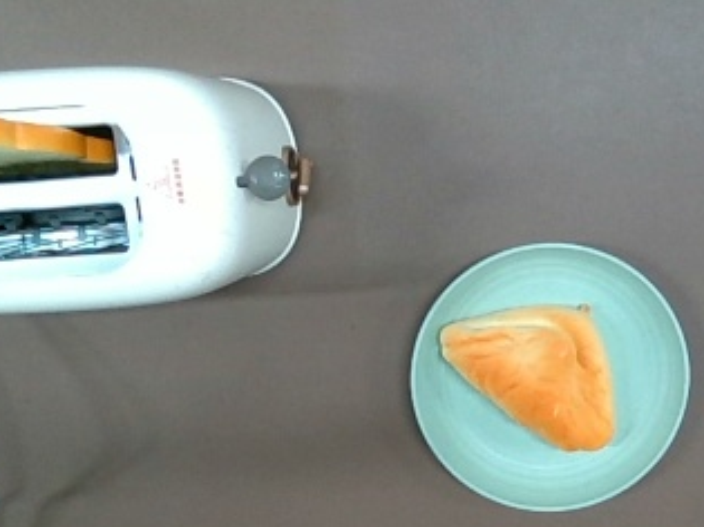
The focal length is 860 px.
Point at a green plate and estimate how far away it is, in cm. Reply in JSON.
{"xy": [481, 445], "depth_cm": 64.8}
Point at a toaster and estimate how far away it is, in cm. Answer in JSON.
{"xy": [193, 211], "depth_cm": 45.7}
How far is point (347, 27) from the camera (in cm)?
59.2
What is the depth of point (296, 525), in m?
0.679
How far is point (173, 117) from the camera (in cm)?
44.8
